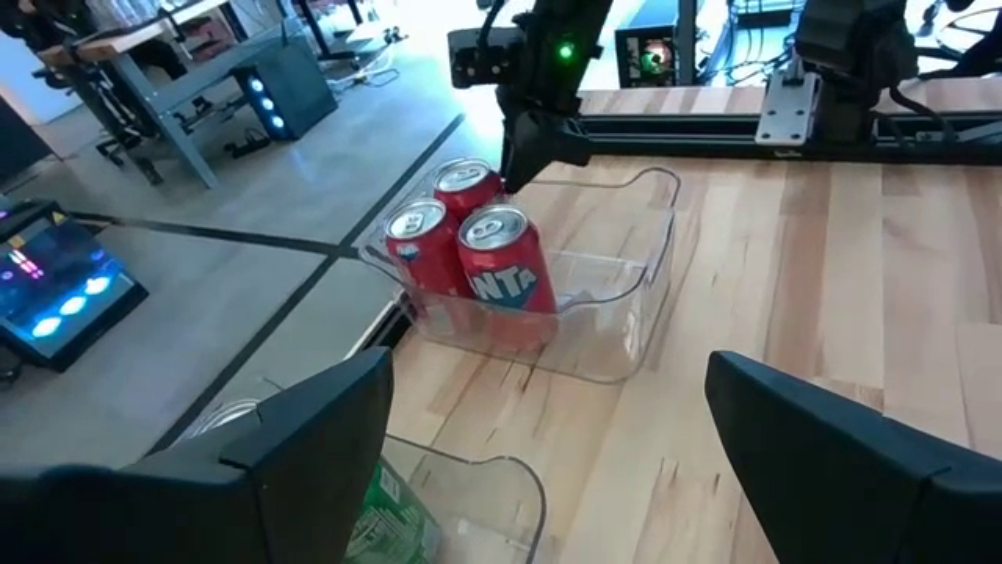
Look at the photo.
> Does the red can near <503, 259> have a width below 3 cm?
No
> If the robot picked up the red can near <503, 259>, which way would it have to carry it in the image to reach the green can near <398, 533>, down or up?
Down
